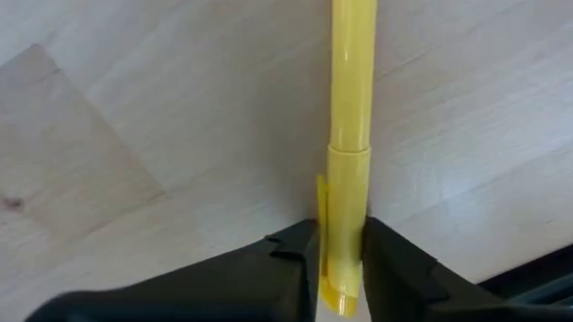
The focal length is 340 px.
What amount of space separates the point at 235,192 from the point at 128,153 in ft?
0.11

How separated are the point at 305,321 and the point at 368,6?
76mm

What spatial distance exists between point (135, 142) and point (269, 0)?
0.05m

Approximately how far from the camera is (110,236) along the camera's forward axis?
11.1 cm

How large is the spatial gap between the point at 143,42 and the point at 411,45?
69 mm

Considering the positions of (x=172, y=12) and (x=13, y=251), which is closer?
(x=172, y=12)

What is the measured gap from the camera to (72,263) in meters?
0.12

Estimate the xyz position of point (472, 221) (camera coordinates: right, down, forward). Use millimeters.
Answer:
(64, 21, 114)

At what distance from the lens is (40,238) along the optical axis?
0.360ft

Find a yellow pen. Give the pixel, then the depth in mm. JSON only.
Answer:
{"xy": [353, 78], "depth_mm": 86}

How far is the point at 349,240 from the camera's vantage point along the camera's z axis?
100mm

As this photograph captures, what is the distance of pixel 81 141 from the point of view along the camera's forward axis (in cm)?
9.7

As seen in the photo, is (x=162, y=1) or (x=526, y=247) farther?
(x=526, y=247)

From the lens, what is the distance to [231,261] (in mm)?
73

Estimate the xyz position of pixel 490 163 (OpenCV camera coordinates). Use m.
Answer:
(0.064, 0.001, 0.104)

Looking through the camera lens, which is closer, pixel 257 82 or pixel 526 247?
pixel 257 82

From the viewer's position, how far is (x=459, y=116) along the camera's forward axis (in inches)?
3.82

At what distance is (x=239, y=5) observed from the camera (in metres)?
0.09
